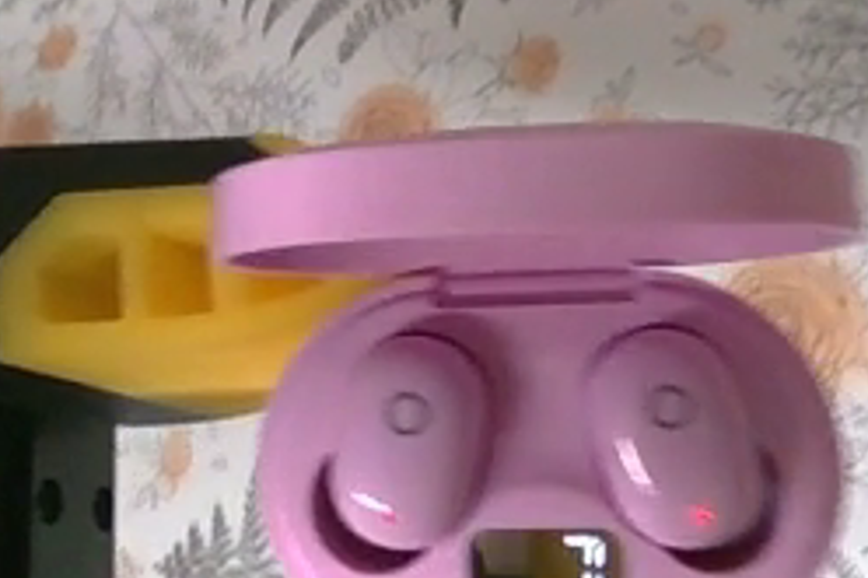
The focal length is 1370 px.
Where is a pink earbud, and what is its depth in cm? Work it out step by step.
Position in the image: (680, 464)
Endpoints: (640, 330), (705, 548)
Size in the image = sqrt((705 - 640)^2 + (548 - 330)^2) = 227 px
Real size ≈ 2.1 cm
Depth = focal length * real size / size in the image = 1370 * 2.1 / 227 = 12.7 cm
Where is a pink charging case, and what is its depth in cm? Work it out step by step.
Position in the image: (547, 411)
Endpoints: (264, 425), (803, 364)
Size in the image = sqrt((803 - 264)^2 + (425 - 364)^2) = 542 px
Real size ≈ 5.5 cm
Depth = focal length * real size / size in the image = 1370 * 5.5 / 542 = 13.9 cm
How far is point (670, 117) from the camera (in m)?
0.40
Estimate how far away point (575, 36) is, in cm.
43.0
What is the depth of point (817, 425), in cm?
13.3
